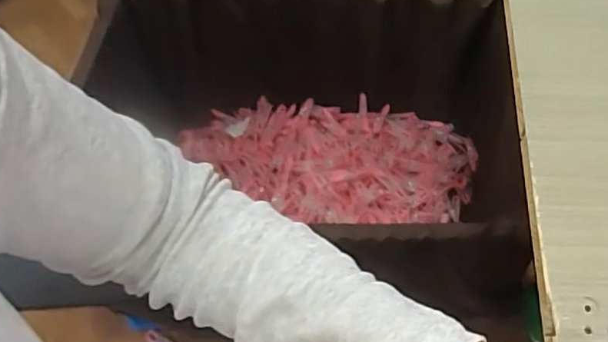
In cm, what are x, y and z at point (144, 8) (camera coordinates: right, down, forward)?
(-24.8, -26.6, 97.5)

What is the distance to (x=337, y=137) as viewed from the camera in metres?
1.139

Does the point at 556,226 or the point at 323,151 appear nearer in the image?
the point at 556,226

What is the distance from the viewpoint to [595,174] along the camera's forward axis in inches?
12.71

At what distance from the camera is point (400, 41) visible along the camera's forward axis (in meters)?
0.975

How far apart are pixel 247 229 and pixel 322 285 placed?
0.186 ft

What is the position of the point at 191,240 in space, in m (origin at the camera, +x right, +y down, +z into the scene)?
(-0.055, 0.036, 0.321)

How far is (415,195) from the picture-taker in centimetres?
105.3

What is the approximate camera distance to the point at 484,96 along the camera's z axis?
1051 mm

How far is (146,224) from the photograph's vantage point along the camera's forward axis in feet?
1.002

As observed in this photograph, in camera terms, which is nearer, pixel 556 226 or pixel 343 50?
pixel 556 226

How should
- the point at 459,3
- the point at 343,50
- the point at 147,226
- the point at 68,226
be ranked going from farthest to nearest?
the point at 343,50
the point at 459,3
the point at 147,226
the point at 68,226

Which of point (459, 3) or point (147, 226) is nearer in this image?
point (147, 226)

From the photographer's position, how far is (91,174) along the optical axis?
0.273 m

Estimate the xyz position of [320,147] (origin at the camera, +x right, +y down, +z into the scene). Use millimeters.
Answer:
(37, -48, 1126)

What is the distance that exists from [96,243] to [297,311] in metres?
0.096

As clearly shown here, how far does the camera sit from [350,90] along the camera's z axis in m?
1.115

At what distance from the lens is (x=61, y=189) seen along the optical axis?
265 mm

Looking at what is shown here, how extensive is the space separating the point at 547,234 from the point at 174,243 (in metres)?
0.204

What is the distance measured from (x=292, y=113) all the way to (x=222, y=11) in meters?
0.277

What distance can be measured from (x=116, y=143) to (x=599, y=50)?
0.318 metres

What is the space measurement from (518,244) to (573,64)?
1.095ft

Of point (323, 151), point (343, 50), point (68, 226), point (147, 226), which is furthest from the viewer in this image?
point (323, 151)
